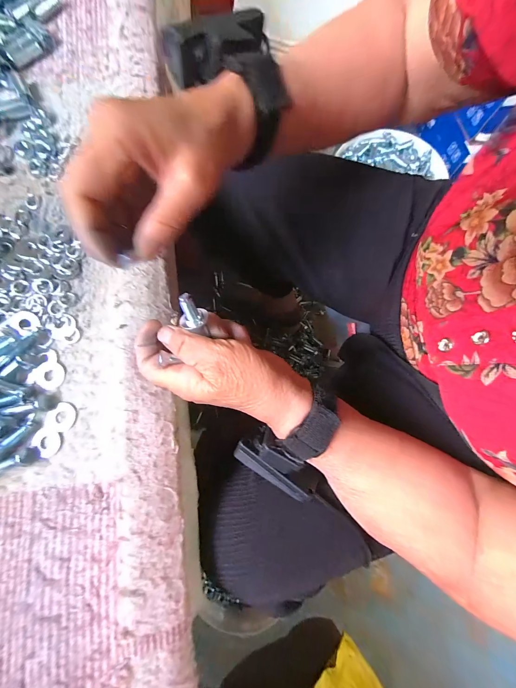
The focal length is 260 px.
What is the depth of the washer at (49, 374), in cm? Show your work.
Opposite edges: (28, 376), (65, 376)
True span ≈ 2.9 cm
Span in pixels = 65 - 28 = 37 px
Distance from the camera = focal length · true span / span in pixels = 260 · 2.9 / 37 = 20.4 cm
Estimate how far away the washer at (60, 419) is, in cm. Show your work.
Opposite edges: (66, 402), (55, 431)
True span ≈ 2.4 cm
Span in pixels = √((66 - 55)² + (431 - 402)²) = 31 px
Distance from the camera = focal length · true span / span in pixels = 260 · 2.4 / 31 = 20.1 cm
